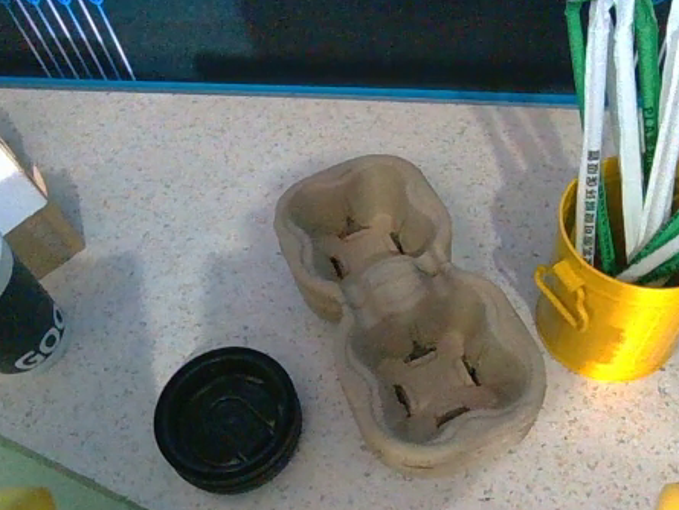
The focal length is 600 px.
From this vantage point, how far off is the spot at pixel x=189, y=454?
36.0 centimeters.
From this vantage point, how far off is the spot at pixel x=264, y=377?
38.5 centimeters.
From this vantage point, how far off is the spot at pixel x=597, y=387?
38.1 centimeters.
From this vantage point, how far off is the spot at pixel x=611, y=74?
30.6 centimeters.
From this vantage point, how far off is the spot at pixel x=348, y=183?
41.8 centimeters.
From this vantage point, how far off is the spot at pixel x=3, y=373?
43.7 centimeters.
